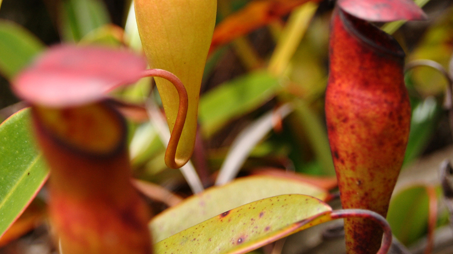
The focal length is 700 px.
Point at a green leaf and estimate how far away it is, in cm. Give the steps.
Position in the image: (226, 201)
Opposite edges: (148, 224), (325, 190)
Size in pixels = √((325 − 148)² + (224 − 190)²) = 180 px
Real size ≈ 8.0 cm
Depth = focal length × real size ÷ size in pixels = 700 × 8.0 ÷ 180 = 31.1 cm
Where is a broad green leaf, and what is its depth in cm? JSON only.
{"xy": [234, 234], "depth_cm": 25.0}
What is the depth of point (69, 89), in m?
0.161
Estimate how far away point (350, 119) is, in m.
0.255
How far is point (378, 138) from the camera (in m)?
0.253
